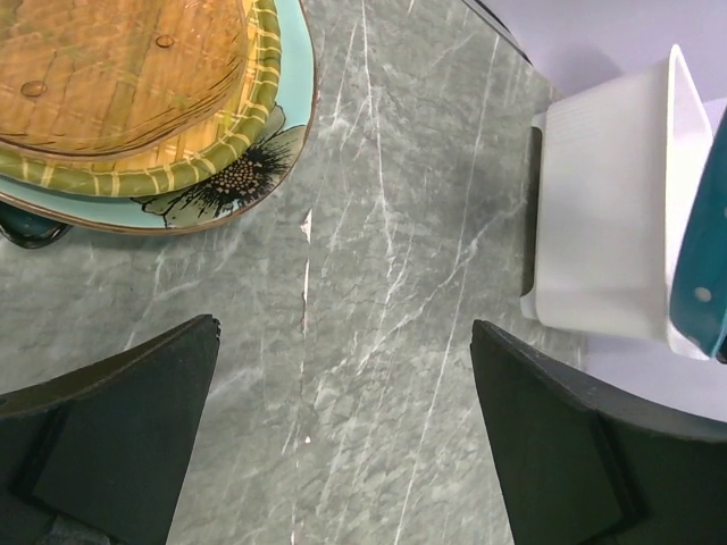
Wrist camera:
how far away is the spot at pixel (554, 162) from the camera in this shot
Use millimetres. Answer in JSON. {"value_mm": 566}
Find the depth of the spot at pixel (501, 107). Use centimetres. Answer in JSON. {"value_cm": 55.1}
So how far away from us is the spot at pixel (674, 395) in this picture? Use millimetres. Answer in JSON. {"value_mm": 691}
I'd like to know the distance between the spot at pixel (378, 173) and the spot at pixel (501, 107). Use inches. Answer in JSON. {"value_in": 10.0}
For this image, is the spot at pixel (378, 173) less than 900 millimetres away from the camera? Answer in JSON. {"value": true}
